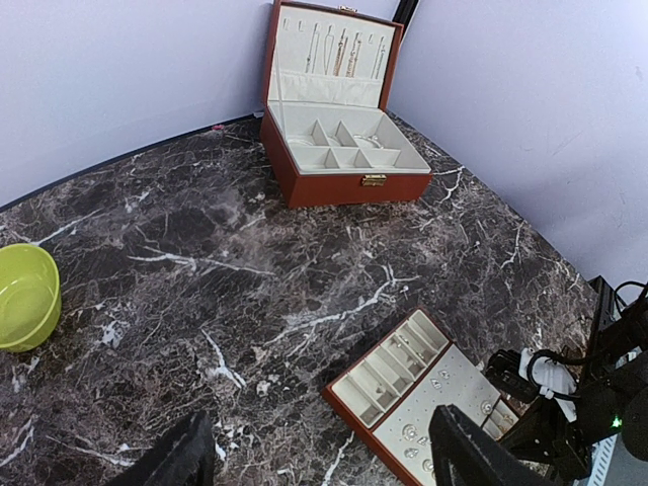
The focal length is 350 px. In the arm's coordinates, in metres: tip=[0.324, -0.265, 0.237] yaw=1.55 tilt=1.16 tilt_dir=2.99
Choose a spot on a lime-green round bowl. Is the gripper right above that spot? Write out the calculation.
Lime-green round bowl: pixel (30, 286)
Spot straight below the gripper: (251, 471)
Gap right in the image ~ -0.257 m
Gap up in the image ~ 0.133 m
Image right, in the arm's axes = (cos(yaw), sin(yaw)) = (cos(1.55), sin(1.55)) = (0.021, 1.000)
Image up, in the arm's axes = (-sin(yaw), cos(yaw)) = (-1.000, 0.021)
Move = gap right * image right + gap up * image up = -0.257 * (0.021, 1.000) + 0.133 * (-1.000, 0.021) = (-0.138, -0.254) m
Goal = tip + move = (0.324, -0.265) + (-0.138, -0.254) = (0.186, -0.519) m
Length of the move = sqrt((-0.138)**2 + (-0.254)**2) = 0.289 m
Lined up (within 0.02 m)? 0.289 >= 0.02, so no
